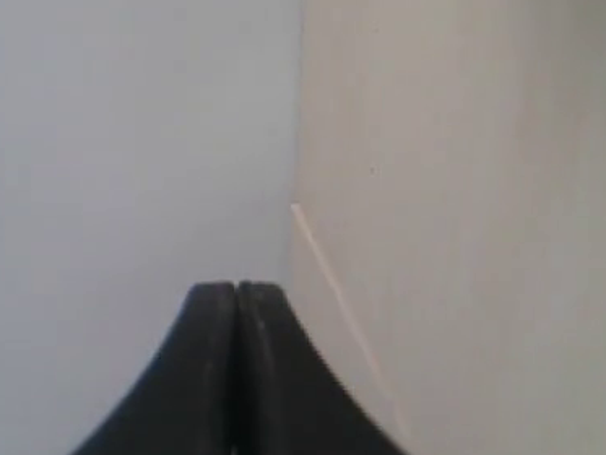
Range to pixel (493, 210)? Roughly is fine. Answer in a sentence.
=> It's roughly 40 cm from the lens.
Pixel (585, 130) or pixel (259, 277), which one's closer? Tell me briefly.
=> Pixel (585, 130), it seems.
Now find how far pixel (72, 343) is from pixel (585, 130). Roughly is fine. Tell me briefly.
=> About 55 cm.
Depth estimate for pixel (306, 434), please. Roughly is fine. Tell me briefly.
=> 8 cm.
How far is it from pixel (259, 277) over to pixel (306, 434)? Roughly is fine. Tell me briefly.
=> Straight line: 71 cm.
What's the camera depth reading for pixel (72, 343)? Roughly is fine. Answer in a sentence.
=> Pixel (72, 343) sits about 74 cm away.
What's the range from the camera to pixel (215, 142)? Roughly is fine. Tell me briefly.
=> About 69 cm.
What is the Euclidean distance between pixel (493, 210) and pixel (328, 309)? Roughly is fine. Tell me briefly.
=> Somewhere around 31 cm.
